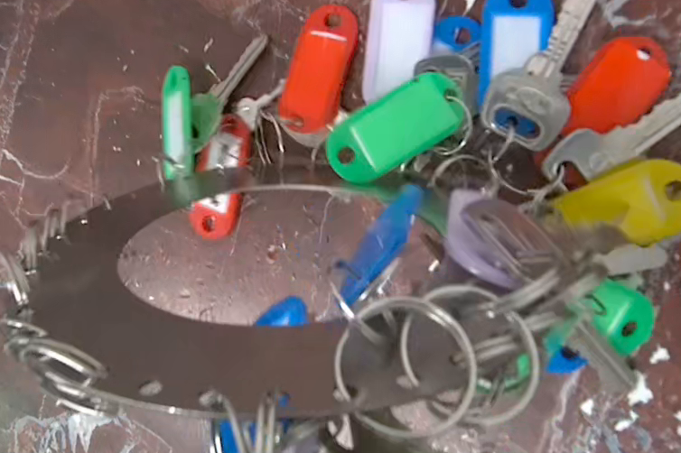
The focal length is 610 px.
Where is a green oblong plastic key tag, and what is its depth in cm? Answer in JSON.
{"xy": [415, 116], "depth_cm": 20.5}
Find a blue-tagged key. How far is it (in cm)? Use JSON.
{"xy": [386, 237], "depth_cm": 20.1}
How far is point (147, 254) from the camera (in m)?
0.27
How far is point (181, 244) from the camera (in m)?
0.26
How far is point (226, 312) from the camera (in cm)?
24.7
